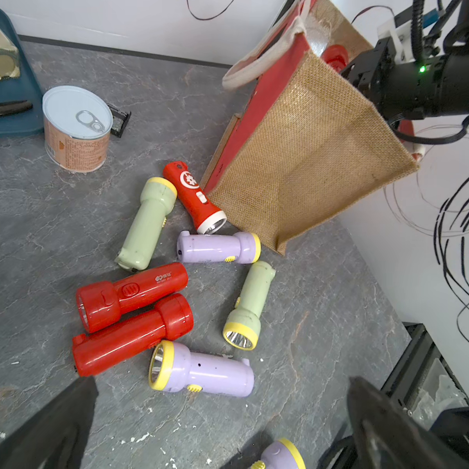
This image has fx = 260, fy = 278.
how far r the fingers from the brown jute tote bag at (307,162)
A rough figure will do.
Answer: 318 mm away.
